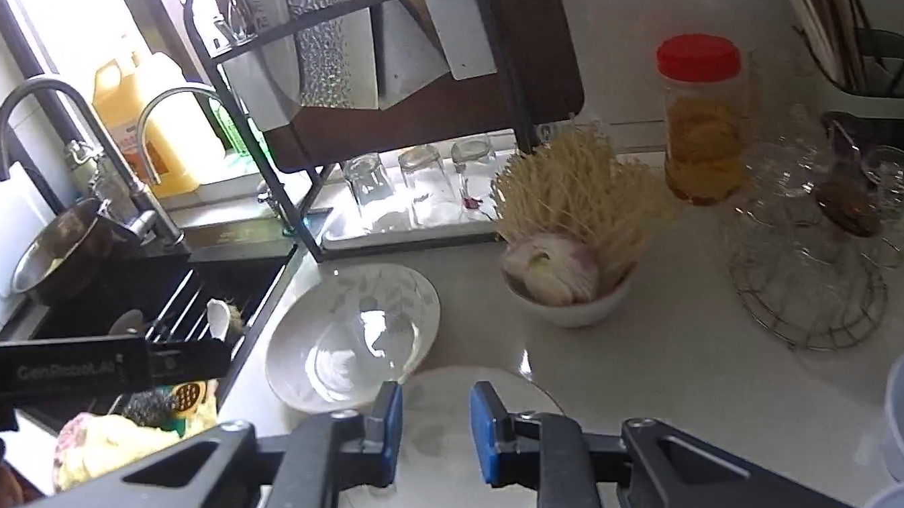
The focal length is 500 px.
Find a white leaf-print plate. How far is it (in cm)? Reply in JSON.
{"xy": [359, 329], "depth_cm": 50.8}
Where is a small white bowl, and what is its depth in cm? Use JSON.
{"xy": [579, 315], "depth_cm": 37.8}
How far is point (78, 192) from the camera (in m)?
1.028
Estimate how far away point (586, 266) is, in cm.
35.6
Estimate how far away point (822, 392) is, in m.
0.298
